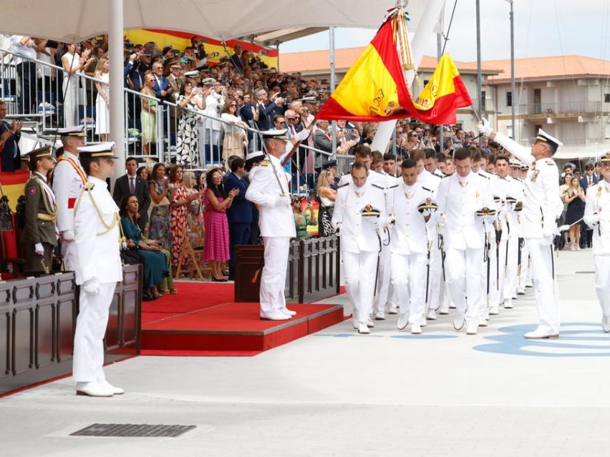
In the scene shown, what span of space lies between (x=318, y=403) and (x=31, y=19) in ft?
41.0

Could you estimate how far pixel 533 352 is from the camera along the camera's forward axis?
39.6 feet

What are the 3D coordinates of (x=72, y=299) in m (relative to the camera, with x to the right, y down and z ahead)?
(-2.12, 0.65, 10.69)

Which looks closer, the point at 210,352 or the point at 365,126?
the point at 210,352

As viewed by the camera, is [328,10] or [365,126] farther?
[365,126]

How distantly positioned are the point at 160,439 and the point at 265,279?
5.58 meters

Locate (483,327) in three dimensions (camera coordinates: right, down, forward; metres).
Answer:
(2.21, 1.22, 14.43)

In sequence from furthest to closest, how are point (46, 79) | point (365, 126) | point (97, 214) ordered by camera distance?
1. point (365, 126)
2. point (46, 79)
3. point (97, 214)

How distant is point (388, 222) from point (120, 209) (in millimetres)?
3805

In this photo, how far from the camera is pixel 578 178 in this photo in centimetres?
3283

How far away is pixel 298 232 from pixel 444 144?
50.2 feet

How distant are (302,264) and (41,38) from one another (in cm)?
679

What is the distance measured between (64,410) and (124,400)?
22.5 inches

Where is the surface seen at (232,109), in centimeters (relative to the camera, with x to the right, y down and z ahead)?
(-136, -223, 2190)

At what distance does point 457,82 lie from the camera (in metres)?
19.2

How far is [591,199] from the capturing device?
13.4 m

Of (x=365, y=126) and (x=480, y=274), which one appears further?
(x=365, y=126)

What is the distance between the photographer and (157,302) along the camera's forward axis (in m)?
15.8

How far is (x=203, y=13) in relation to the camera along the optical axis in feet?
68.6

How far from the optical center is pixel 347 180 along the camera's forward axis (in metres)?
14.2

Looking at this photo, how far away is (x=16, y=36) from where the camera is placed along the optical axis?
1997 cm

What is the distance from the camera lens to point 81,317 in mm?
9668

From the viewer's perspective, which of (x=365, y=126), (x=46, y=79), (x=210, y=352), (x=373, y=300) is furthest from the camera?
(x=365, y=126)
